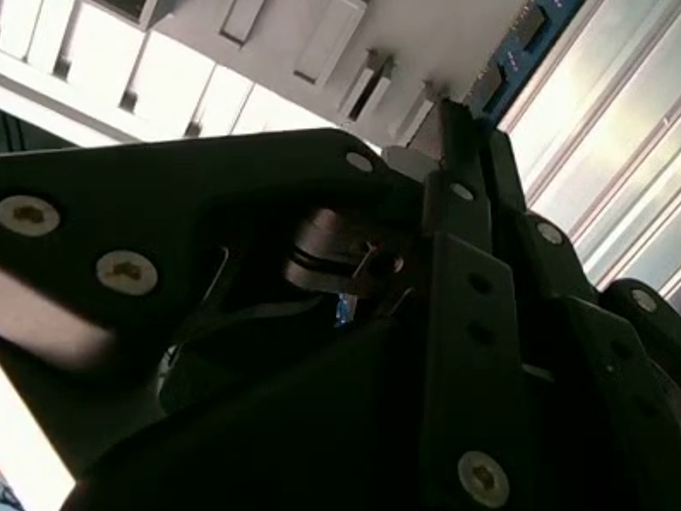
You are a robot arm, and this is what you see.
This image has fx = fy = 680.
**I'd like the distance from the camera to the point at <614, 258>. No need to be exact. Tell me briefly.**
Looks like 43 cm.

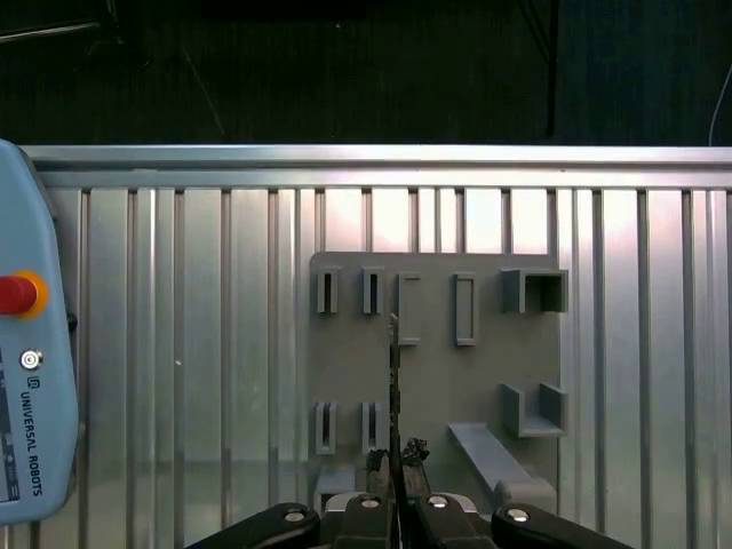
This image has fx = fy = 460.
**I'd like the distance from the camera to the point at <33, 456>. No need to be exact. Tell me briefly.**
Looks like 34 cm.

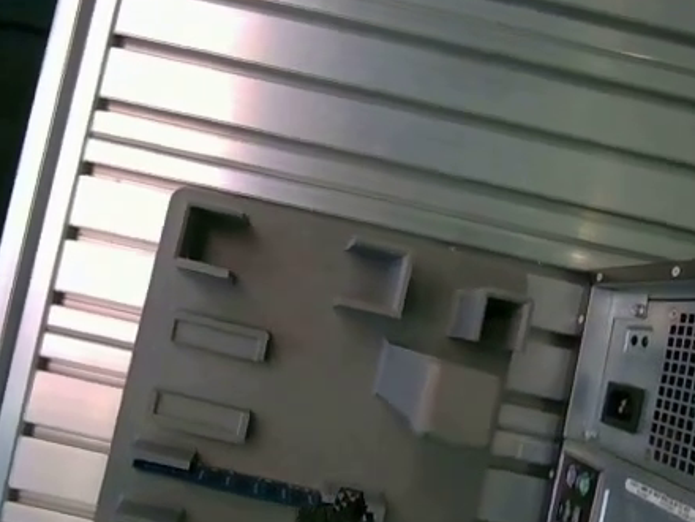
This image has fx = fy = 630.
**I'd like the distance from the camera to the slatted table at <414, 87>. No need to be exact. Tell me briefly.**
Looks like 39 cm.

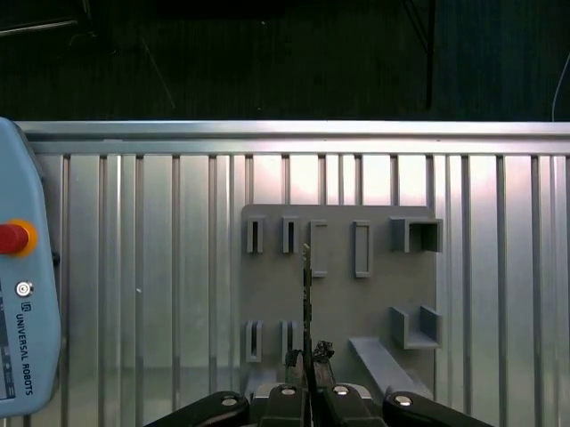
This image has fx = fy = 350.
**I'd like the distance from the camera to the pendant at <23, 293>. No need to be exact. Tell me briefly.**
Looks like 34 cm.

